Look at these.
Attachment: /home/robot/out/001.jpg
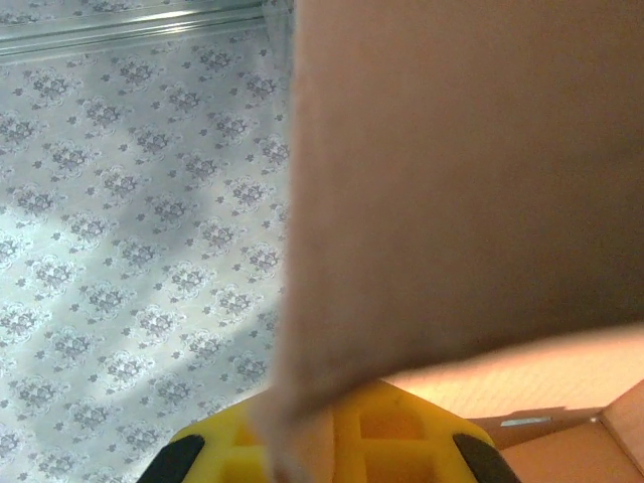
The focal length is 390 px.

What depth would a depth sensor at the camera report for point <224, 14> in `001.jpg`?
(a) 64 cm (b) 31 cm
a

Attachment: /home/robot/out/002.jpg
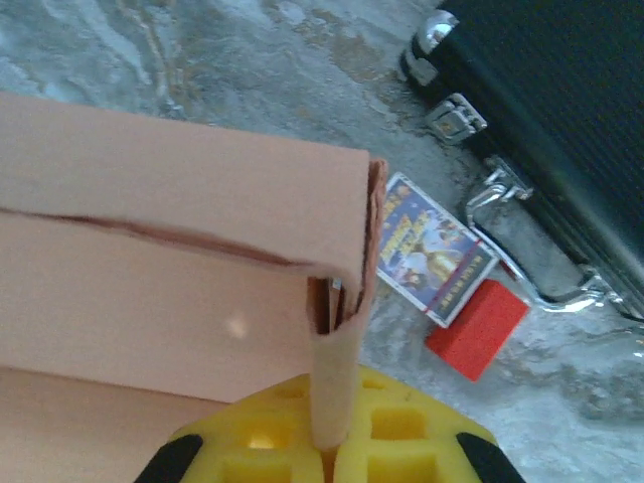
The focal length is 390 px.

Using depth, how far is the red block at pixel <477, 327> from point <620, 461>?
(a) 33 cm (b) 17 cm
b

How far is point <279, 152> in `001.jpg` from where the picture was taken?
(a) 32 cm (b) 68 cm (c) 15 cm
b

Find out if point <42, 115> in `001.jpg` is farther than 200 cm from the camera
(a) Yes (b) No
b

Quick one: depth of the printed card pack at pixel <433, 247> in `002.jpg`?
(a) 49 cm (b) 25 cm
b

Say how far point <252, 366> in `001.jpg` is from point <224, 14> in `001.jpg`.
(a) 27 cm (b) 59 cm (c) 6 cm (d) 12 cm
b

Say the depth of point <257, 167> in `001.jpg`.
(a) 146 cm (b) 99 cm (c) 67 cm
c

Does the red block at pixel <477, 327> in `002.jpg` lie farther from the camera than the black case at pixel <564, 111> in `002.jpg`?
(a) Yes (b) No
a

